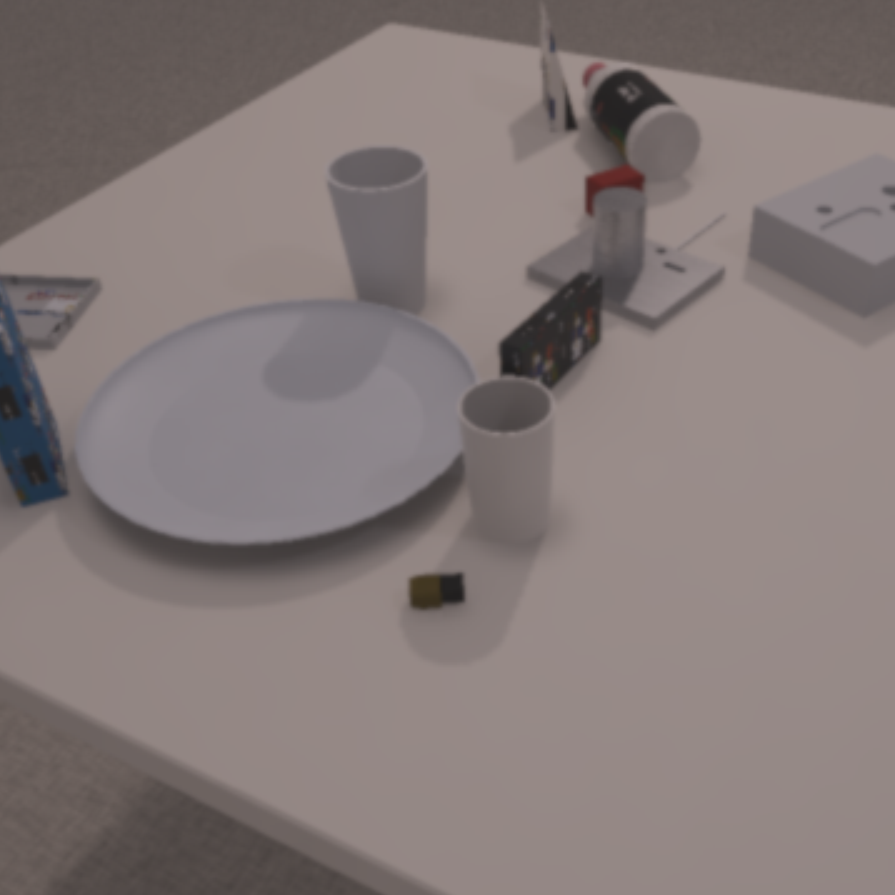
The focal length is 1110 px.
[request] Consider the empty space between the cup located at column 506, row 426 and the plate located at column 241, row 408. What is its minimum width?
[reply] approximately 17 millimetres
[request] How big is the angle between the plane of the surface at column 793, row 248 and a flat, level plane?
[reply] approximately 90°
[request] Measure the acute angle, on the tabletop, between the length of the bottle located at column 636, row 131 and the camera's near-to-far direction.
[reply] approximately 12°
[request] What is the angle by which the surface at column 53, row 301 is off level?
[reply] approximately 1°
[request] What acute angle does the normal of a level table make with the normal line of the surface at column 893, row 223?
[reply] approximately 2°
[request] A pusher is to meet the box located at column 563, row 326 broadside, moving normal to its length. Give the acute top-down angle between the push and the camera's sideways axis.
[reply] approximately 39°
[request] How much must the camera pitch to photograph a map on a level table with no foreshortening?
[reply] approximately 51°
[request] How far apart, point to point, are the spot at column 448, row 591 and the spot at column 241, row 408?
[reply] approximately 235 millimetres
